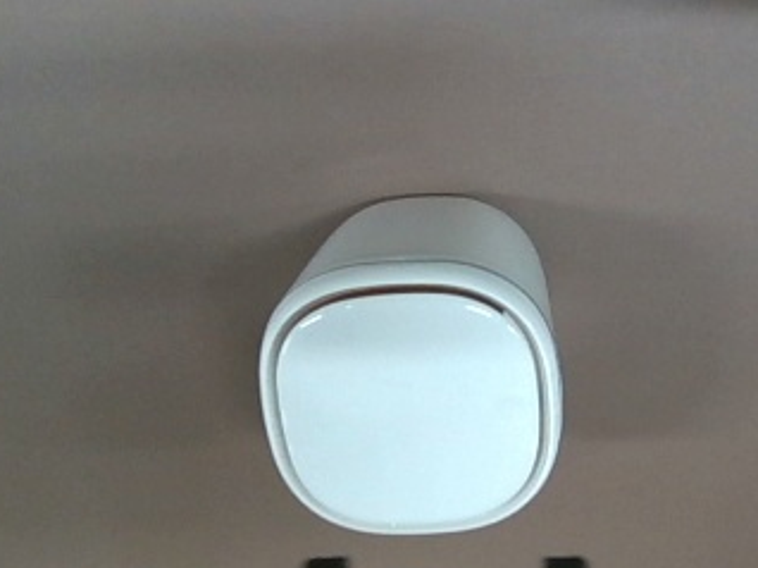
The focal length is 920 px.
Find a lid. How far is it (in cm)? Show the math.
Pixel: (408, 394)
Edges: (270, 417), (542, 406)
Size in pixels = √((542 - 270)² + (417 - 406)²) = 272 px
Real size ≈ 12.2 cm
Distance = focal length × real size / size in pixels = 920 × 12.2 / 272 = 41.3 cm
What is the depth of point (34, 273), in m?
0.52
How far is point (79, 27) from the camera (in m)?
0.47
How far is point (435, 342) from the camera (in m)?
0.39
